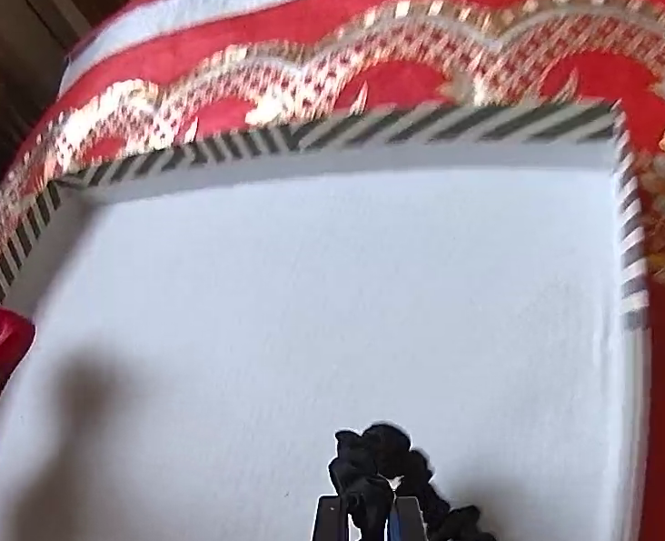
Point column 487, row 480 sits 16.0 cm from the camera.
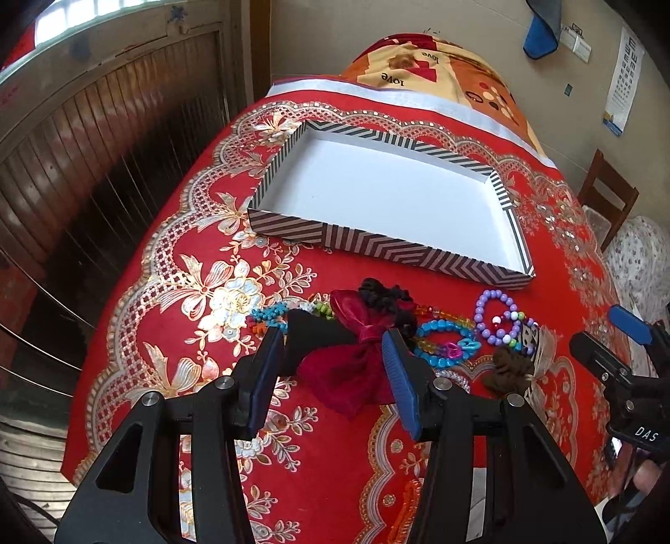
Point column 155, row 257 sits 24.3 cm from the camera.
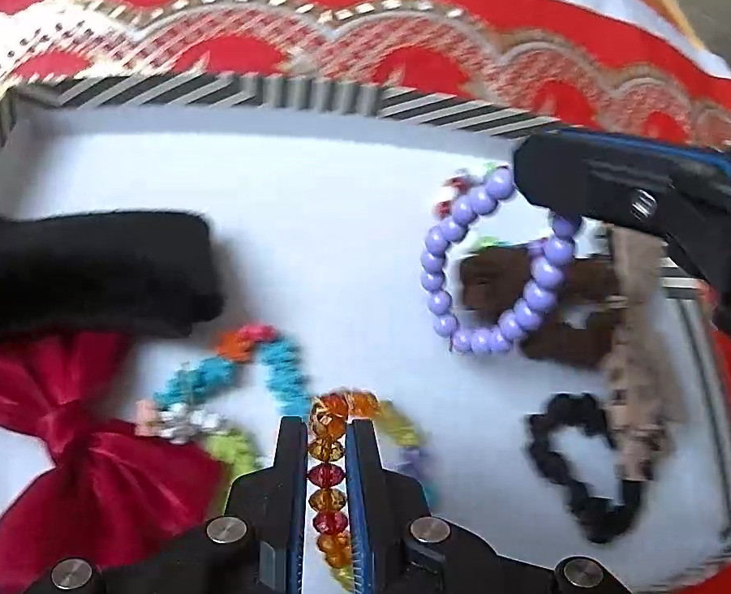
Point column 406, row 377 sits 18.8 cm from the camera.
